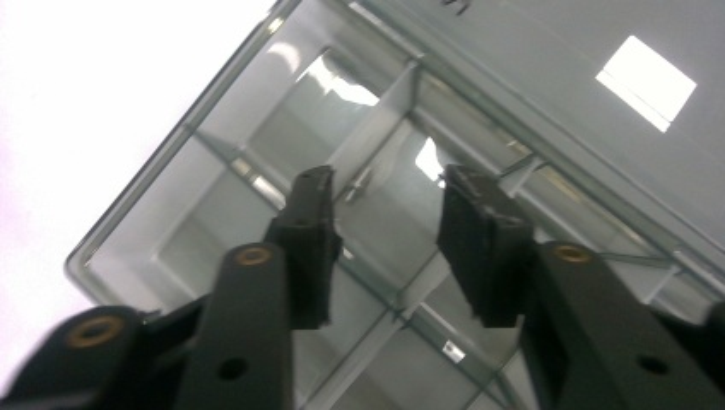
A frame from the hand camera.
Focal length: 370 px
Measured from the camera, the surface at (67, 81) is 7.0 inches away.
The distance from the surface at (67, 81) to the surface at (400, 58) is 6.3 inches.
From the camera's viewpoint, the farther of the surface at (50, 94) and the surface at (630, 58) is the surface at (50, 94).
Looking at the surface at (43, 81) and the surface at (445, 29), the one further back is the surface at (43, 81).
The depth of the surface at (633, 197) is 5.6 inches.
In this image, the depth of the surface at (400, 58) is roughly 6.2 inches.
